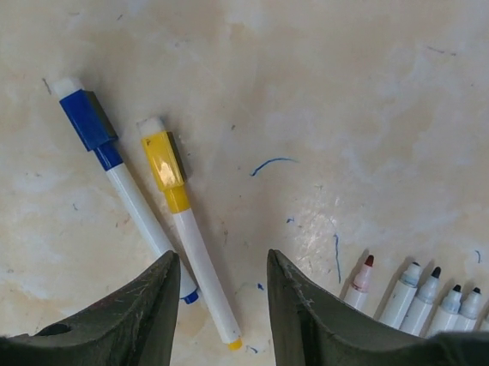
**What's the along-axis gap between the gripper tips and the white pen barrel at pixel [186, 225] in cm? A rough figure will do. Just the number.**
2

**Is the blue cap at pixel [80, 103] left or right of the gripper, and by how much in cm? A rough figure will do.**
left: 6

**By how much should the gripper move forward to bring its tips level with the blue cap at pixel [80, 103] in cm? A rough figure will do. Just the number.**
5

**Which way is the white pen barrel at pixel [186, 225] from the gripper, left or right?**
left

